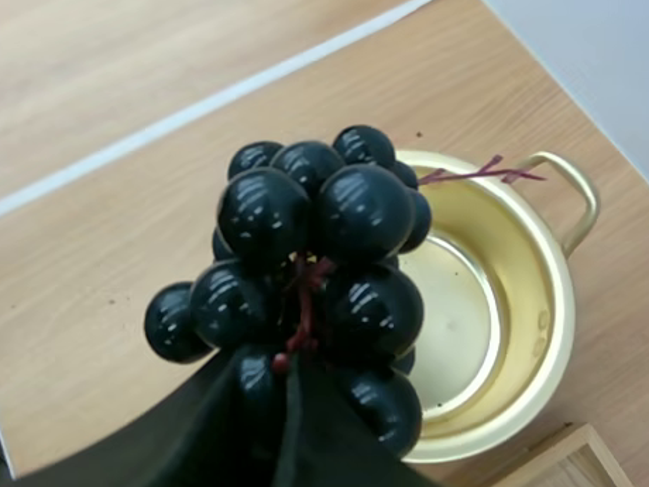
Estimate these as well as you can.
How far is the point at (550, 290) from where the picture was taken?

281 mm

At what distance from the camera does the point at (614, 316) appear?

350 mm

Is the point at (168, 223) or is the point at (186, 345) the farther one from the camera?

the point at (168, 223)

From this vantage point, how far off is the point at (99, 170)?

399 mm

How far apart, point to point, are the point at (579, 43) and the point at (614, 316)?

190 mm

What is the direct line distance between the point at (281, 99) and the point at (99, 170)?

145 mm

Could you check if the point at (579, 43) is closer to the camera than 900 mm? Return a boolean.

true

